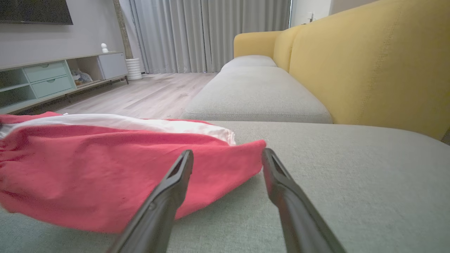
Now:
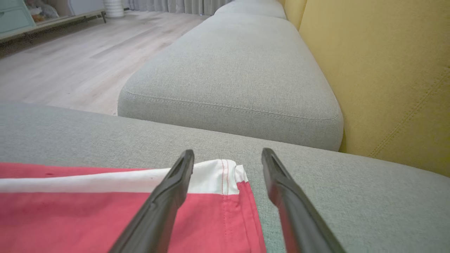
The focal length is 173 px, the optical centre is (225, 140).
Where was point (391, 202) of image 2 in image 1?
[355, 130]
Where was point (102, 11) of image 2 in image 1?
[125, 75]
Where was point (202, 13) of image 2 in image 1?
[206, 71]
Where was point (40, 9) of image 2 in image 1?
[78, 76]
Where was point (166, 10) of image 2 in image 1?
[176, 71]
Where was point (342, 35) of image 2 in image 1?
[319, 68]
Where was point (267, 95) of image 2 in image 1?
[279, 105]
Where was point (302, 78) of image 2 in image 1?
[298, 95]
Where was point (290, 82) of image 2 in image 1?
[292, 97]
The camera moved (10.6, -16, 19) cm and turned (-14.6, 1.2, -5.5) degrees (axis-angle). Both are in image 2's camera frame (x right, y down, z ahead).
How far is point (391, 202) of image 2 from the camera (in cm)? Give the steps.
In image 1: (355, 130)
Lens distortion: too large to triangulate
Depth by eye ≈ 18.6 cm
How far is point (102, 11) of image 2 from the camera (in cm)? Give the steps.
In image 1: (125, 75)
Lens distortion: too large to triangulate
Depth by eye ≈ 224.9 cm
